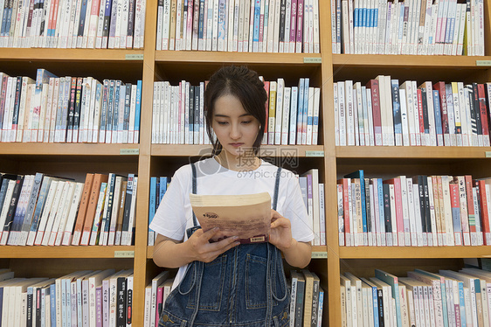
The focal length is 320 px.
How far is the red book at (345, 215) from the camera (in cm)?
135.7
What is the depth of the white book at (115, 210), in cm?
134.7
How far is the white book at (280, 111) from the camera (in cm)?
140.1
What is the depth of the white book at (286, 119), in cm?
140.3
